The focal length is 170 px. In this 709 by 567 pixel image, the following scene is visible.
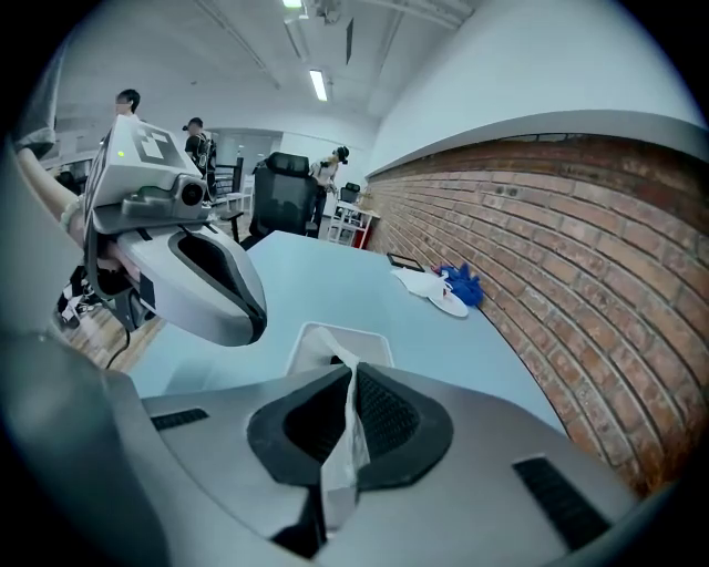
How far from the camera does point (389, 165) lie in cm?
184.9

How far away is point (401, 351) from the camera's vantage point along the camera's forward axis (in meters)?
0.277

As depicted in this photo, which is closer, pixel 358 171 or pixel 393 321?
pixel 393 321

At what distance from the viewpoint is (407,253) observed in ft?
4.024

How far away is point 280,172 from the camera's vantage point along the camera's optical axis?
112.3 cm

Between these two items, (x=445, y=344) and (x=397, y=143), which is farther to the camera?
(x=397, y=143)

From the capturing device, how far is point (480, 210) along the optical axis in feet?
1.958

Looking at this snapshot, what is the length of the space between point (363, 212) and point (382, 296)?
6.769 feet

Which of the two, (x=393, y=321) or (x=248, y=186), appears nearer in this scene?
(x=393, y=321)

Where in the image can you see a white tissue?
(346, 444)

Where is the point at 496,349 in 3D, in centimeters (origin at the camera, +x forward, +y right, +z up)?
(35.9, 38.1, -18.5)

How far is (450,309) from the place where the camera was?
1.498 ft

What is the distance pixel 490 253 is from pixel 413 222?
0.770 metres

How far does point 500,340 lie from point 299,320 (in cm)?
55.9

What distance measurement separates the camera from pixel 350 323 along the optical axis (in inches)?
11.90

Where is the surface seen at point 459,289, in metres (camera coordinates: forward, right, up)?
(0.540, 0.363, -0.028)

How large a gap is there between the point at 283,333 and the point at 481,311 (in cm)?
64.6

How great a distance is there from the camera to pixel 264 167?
1.077m
